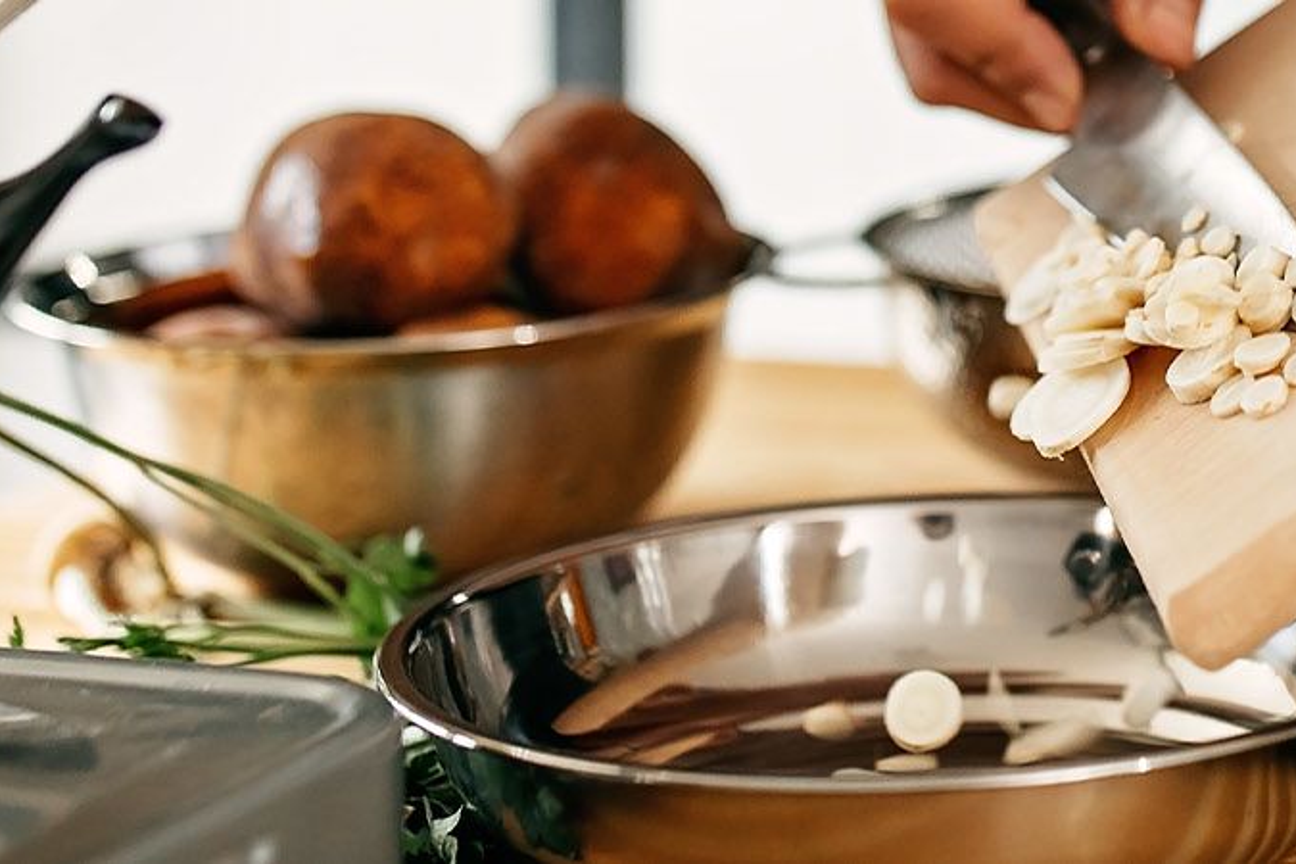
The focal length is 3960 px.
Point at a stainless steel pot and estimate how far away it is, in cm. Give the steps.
Location: (390, 411)
Edge pixels: (73, 388), (694, 432)
Span in pixels = sqrt((694 - 73)^2 + (432 - 388)^2) = 623 px
Real span: about 17.9 cm
Depth = focal length * real span / span in pixels = 3960 * 17.9 / 623 = 113.8 cm
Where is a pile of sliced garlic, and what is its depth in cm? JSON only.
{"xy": [1176, 312], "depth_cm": 89.7}
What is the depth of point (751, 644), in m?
1.008
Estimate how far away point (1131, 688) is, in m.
0.986
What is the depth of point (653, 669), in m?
0.993
